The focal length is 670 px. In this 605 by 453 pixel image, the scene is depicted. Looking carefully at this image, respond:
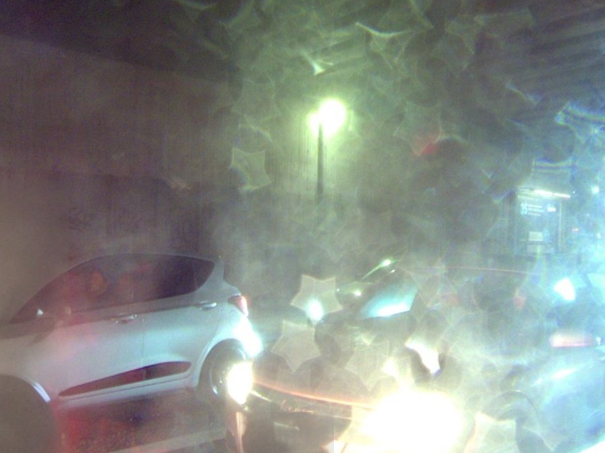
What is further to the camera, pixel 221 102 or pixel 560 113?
pixel 560 113

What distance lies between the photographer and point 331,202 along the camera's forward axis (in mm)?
17158

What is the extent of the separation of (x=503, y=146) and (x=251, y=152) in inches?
472

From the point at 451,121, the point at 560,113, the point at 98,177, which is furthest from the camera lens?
the point at 451,121

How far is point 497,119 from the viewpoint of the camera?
21.9 meters

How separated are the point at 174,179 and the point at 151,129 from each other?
1068mm

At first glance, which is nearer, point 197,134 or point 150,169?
point 150,169

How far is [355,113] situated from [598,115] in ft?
26.3

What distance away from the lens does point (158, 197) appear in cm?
1317

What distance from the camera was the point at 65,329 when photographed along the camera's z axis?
5127 mm

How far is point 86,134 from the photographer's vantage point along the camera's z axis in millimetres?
12025

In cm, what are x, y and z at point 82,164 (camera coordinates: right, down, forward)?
(-403, -110, 1197)

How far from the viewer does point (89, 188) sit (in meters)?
12.1

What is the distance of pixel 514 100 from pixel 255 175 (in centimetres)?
839

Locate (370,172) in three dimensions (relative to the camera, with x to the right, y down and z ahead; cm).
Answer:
(181, -140, 1837)

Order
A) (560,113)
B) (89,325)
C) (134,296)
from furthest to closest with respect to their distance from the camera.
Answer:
(560,113), (134,296), (89,325)

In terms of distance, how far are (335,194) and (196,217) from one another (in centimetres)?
455

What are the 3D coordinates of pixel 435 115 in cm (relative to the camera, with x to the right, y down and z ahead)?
(412, -334, 2156)

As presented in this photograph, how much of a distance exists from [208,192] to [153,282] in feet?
27.7

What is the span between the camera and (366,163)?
18.2 metres

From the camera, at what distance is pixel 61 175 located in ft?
38.1

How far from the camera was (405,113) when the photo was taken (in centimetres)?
2089

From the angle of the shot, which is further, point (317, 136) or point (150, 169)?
point (317, 136)
